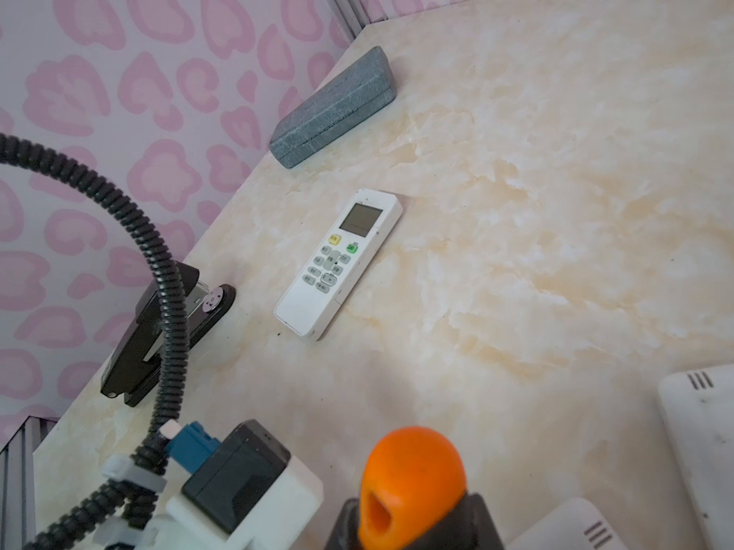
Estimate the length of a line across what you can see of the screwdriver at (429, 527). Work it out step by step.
Physical span: about 2.4 cm
Edge pixels: (357, 533), (470, 525)
Span in the image = sqrt((470 - 357)^2 + (533 - 525)^2) = 113 px
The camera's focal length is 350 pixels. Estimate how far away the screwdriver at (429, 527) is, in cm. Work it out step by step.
Distance from the camera = focal length * physical span / span in the image = 350 * 2.4 / 113 = 7.4 cm
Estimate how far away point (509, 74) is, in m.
0.315
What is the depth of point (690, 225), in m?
0.185
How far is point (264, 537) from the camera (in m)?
0.131
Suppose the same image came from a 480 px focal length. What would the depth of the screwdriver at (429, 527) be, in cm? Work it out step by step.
Distance from the camera = focal length * physical span / span in the image = 480 * 2.4 / 113 = 10.2 cm
